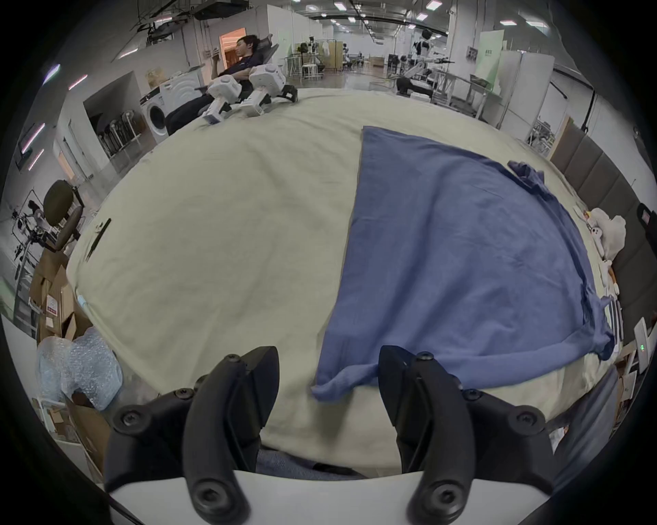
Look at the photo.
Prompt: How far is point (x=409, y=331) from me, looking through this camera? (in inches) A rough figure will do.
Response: 6 inches

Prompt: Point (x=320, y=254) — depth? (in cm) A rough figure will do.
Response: 19 centimeters

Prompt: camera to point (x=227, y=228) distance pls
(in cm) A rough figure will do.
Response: 22 centimeters

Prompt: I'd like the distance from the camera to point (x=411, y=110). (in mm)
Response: 504 millimeters

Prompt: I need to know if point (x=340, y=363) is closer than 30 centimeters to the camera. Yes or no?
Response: yes

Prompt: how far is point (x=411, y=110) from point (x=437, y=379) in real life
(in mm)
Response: 774 millimeters

